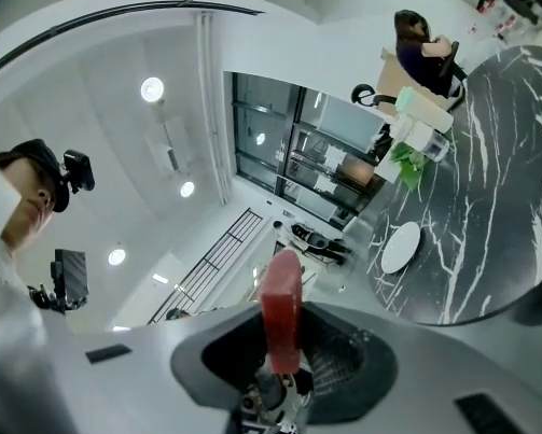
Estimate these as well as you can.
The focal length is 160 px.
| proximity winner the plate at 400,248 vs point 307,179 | The plate at 400,248 |
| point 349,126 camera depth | 9.9 feet |
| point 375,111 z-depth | 7.3 feet |
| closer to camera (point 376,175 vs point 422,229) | Point 422,229 |
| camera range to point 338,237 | 16.7 feet |
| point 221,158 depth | 17.9 feet |
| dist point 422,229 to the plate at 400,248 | 0.3 feet |
